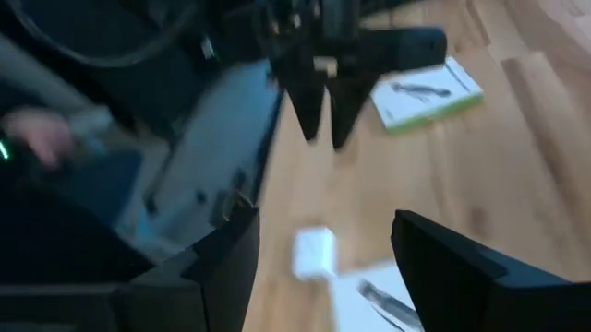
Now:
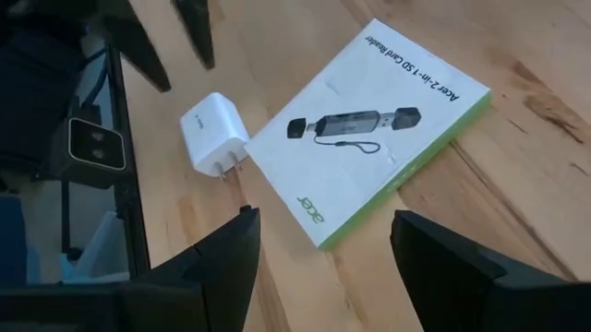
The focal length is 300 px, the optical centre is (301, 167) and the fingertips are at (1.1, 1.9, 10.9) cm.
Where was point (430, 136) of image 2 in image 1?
out of view
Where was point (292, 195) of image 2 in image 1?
out of view
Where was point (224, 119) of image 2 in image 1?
[324, 254]
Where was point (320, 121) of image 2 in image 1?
[387, 298]
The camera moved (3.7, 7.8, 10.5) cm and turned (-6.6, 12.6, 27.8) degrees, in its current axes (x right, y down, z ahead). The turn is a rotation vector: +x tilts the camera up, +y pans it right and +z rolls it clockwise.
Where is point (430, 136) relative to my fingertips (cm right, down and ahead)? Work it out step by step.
Same point in image 1: out of view, so can't triangulate
Estimated depth: about 14.8 cm
Right of the camera = (x - centre x) * depth / focal length = (430 - 301) * 14.8 / 300 = 6.4 cm
Down from the camera = (y - centre y) * depth / focal length = (136 - 167) * 14.8 / 300 = -1.5 cm
From the fingertips = (right, down, depth) - fingertips = (6.4, -1.5, 14.8) - (1.1, 1.9, 10.9) = (5.3, -3.4, 3.9) cm
Between the fingers? no
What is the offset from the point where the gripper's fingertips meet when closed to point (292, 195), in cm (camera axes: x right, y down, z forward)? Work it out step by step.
Same point in image 1: out of view, so can't triangulate
Estimated depth: about 17.0 cm
Right of the camera = (x - centre x) * depth / focal length = (292 - 301) * 17.0 / 300 = -0.5 cm
Down from the camera = (y - centre y) * depth / focal length = (195 - 167) * 17.0 / 300 = 1.6 cm
From the fingertips = (right, down, depth) - fingertips = (-0.5, 1.6, 17.0) - (1.1, 1.9, 10.9) = (-1.6, -0.3, 6.1) cm
Between the fingers? no
